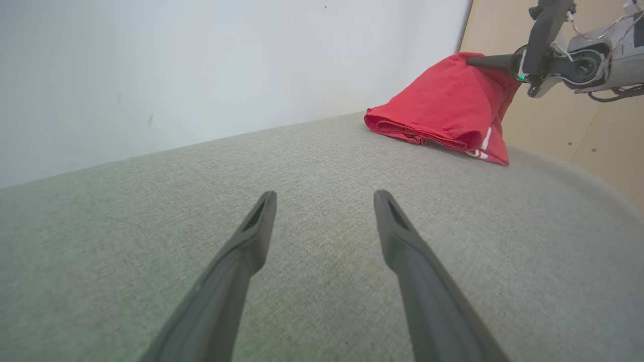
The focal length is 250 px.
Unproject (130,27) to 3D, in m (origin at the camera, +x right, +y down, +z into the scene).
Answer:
(-0.260, -0.225, 0.315)

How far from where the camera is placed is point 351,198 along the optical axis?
0.605 feet

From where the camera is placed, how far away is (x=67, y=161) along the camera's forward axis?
31.9cm

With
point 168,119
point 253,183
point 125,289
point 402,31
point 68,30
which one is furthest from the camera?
point 402,31

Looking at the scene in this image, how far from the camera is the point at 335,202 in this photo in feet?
0.582

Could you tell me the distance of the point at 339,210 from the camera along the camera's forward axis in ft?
0.556

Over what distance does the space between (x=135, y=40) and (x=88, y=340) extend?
0.399m

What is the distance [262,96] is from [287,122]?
0.299 feet

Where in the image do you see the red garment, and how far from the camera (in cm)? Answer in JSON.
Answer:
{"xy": [443, 105], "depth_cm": 33.6}

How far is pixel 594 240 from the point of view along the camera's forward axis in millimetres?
192

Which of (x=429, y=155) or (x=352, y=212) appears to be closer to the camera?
(x=352, y=212)

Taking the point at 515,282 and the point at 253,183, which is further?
the point at 253,183

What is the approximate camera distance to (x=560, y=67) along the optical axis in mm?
268

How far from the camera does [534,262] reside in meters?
0.156

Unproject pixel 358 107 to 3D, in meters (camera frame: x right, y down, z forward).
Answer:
(0.110, -0.262, 0.745)

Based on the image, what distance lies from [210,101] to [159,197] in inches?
13.06

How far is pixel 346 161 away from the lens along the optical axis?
0.800ft

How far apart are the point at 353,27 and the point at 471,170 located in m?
0.530
